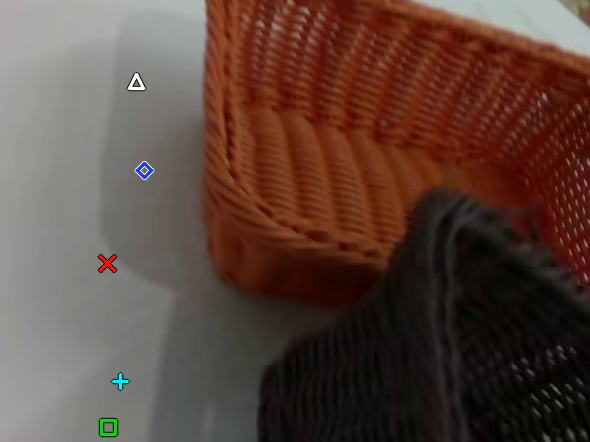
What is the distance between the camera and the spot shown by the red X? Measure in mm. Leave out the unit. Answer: 376
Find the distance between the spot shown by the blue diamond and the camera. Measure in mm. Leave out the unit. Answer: 420
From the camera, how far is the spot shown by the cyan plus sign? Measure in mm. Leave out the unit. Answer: 345
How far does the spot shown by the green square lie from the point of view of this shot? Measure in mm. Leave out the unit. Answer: 331
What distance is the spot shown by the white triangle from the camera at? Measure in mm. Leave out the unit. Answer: 457
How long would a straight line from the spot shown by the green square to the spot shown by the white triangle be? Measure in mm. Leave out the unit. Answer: 218
